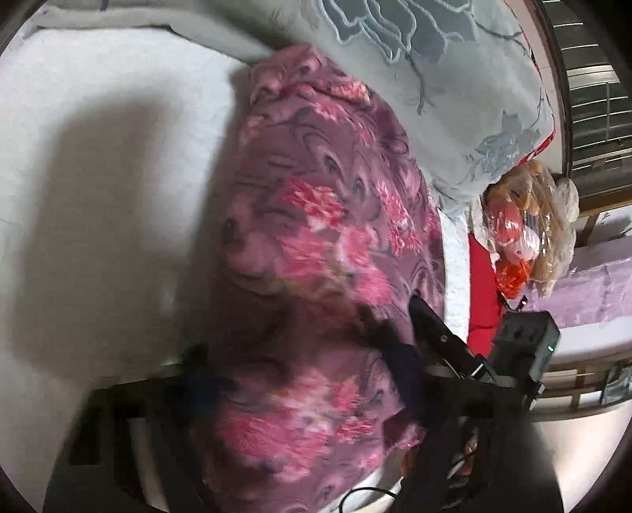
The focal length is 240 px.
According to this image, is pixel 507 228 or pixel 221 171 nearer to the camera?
pixel 221 171

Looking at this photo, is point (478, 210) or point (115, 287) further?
point (478, 210)

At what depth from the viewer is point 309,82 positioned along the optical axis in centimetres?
11.5

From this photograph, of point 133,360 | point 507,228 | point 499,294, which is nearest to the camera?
point 133,360

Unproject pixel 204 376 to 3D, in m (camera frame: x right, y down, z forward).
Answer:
(-0.037, 0.044, 0.077)

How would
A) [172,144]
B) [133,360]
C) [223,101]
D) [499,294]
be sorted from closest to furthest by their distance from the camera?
[133,360]
[172,144]
[223,101]
[499,294]

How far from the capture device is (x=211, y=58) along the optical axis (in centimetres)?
12.8

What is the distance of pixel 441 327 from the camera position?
0.142 meters

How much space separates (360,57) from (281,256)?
0.557 ft

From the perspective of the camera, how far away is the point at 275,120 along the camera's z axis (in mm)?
106

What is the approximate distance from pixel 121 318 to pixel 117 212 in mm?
49

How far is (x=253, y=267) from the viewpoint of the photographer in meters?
0.093

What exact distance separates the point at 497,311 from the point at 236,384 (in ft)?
3.105

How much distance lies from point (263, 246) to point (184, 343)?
6.2 centimetres

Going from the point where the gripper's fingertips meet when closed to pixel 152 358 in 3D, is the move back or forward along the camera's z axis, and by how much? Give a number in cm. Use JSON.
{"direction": "back", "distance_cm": 4.2}

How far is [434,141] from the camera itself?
0.709 feet

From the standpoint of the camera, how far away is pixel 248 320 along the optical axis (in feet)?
0.301

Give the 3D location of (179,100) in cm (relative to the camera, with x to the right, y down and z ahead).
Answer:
(-7.8, -9.8, 11.2)

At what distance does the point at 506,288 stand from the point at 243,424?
39.13 inches

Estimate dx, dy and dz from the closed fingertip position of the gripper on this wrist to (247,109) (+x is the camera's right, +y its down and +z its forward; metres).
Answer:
(-0.040, -0.138, 0.013)

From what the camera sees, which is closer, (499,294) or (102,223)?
(102,223)

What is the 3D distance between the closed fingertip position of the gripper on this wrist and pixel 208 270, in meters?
0.058

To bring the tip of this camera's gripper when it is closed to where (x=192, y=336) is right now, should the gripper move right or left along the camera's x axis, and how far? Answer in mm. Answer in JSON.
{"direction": "left", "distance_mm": 54}

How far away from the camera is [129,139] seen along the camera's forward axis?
0.093 m

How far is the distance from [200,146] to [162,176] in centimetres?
3.0

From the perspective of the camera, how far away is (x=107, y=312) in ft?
0.262

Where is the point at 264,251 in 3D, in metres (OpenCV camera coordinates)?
(-0.016, -0.003, 0.093)
